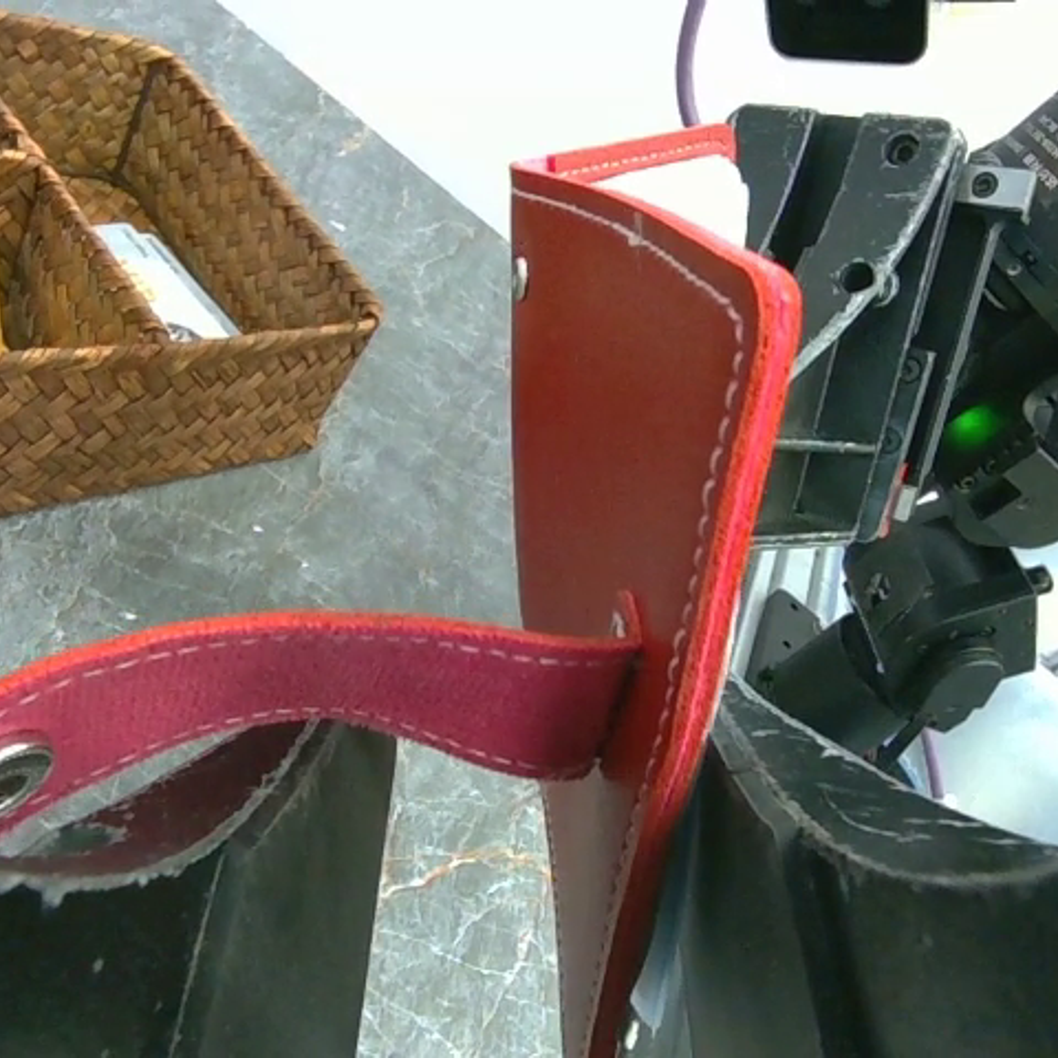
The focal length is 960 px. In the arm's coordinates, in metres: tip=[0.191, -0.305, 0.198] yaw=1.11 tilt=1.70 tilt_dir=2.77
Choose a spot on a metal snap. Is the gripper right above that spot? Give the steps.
Metal snap: at (3, 776)
Spot straight below the gripper: (169, 1049)
Offset right in the picture ≈ -0.060 m
Offset up in the picture ≈ -0.051 m (as if seen from straight overhead; perspective puts the point's pixel above the landing spot)
Picture right, in the arm's axes = (cos(yaw), sin(yaw)) = (cos(1.11), sin(1.11)) = (0.445, 0.896)
Picture up, in the arm's axes = (-sin(yaw), cos(yaw)) = (-0.896, 0.445)
Move = offset right × picture right + offset up × picture up = -0.060 × (0.445, 0.896) + (-0.051) × (-0.896, 0.445) = (0.019, -0.076) m
New position = tip + move = (0.191, -0.305) + (0.019, -0.076) = (0.210, -0.381) m
Length of the move = √(0.019² + (-0.076)²) = 0.078 m
Lined up (within 0.02 m)? 0.078 ≥ 0.02, so no
